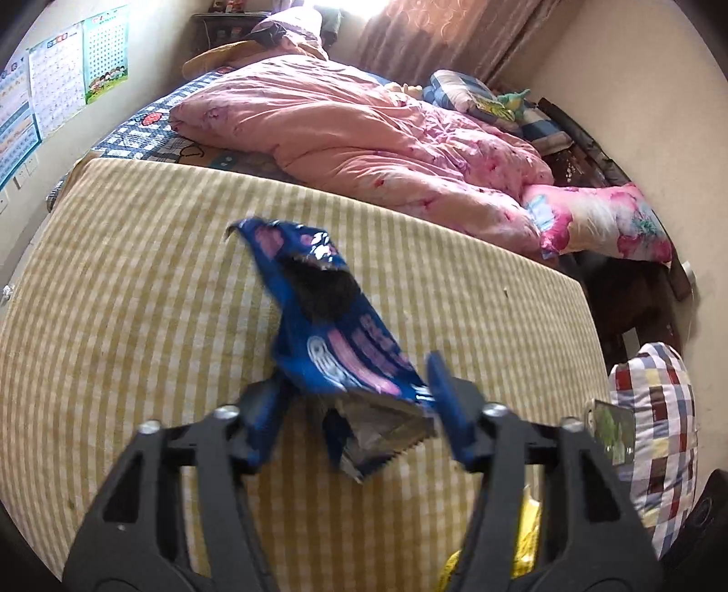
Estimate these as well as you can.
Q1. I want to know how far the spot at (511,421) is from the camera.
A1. Approximately 6.6 cm

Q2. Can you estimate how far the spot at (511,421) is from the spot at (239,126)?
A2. Approximately 74.6 cm

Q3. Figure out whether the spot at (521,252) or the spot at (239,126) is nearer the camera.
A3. The spot at (239,126)

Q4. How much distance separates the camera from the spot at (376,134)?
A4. Approximately 67.9 cm

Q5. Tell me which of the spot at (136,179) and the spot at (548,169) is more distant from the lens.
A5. The spot at (548,169)

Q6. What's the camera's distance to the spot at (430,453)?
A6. Approximately 12.2 cm

